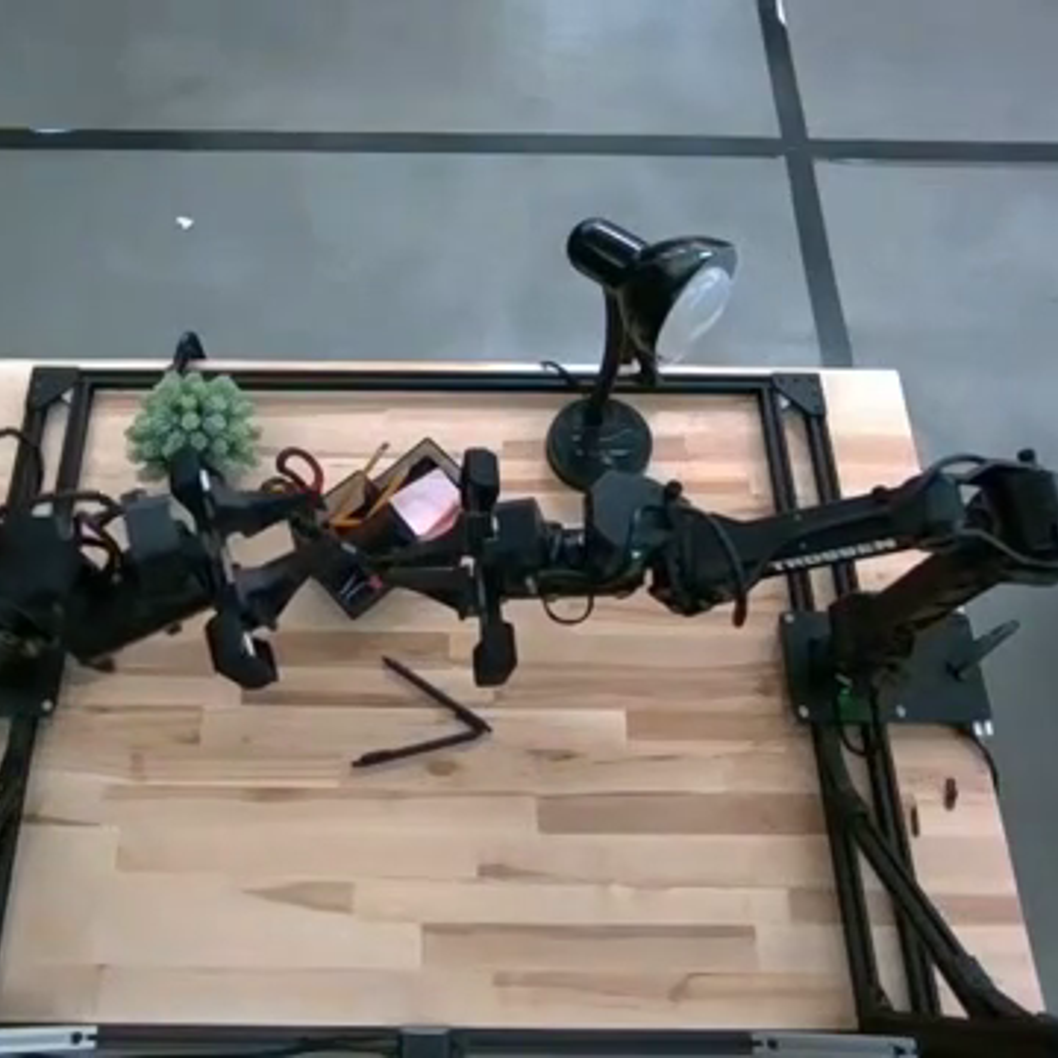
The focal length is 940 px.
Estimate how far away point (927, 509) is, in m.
0.663
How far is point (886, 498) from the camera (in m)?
0.684
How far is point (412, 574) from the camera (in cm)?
73.9
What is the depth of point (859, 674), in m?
0.908
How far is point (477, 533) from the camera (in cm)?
74.5
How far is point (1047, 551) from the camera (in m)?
0.664
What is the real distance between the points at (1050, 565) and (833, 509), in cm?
14.7
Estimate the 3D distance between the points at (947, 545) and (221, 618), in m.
0.516
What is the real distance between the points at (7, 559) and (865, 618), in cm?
75.4
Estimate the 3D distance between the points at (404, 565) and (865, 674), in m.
0.484
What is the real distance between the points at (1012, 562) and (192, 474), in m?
0.588
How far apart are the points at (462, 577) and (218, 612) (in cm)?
19.2
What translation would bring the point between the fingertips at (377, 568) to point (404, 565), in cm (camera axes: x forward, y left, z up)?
0.8, -2.1, 0.2
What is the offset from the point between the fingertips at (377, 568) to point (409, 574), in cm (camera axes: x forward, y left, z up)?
-1.1, -2.6, -0.4
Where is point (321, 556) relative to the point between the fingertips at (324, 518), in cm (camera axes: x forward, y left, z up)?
-0.9, 0.1, -2.7
